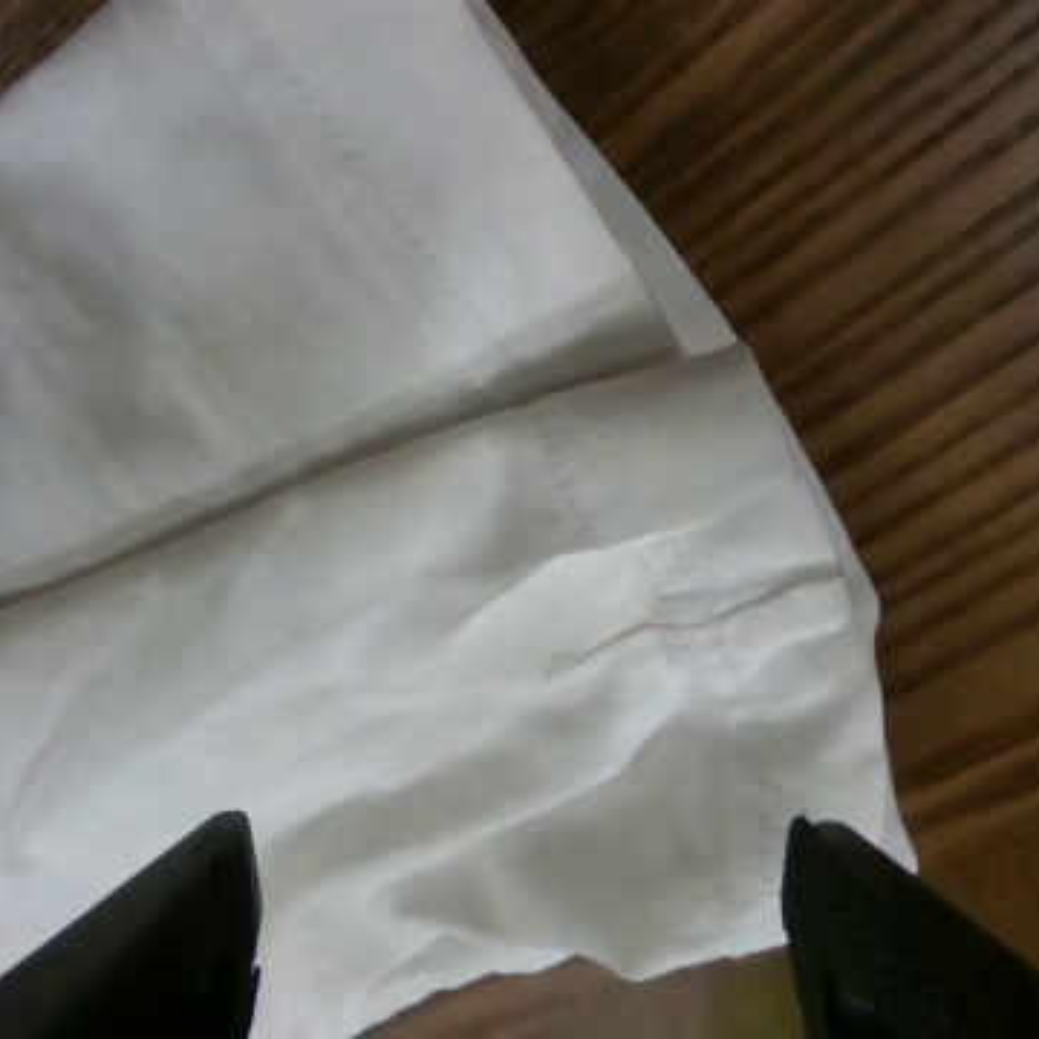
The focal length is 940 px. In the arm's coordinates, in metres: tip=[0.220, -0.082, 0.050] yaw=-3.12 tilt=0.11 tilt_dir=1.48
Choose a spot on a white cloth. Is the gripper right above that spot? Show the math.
White cloth: pixel (425, 619)
Where the gripper would land: (549, 554)
Error right in the image ≈ -0.020 m
Error up in the image ≈ -0.014 m
Image right, in the arm's axes = (cos(yaw), sin(yaw)) = (cos(-3.12), sin(-3.12)) = (-1.000, -0.022)
Image up, in the arm's axes = (-sin(yaw), cos(yaw)) = (0.022, -1.000)
Move = error right · image right + error up · image up = -0.020 · (-1.000, -0.022) + (-0.014) · (0.022, -1.000) = (0.020, 0.014) m
Goal = tip + move = (0.220, -0.082) + (0.020, 0.014) = (0.240, -0.068) m
Length of the move = √(0.020² + 0.014²) = 0.024 m
Lined up (within 0.02 m)? 0.024 ≥ 0.02, so no
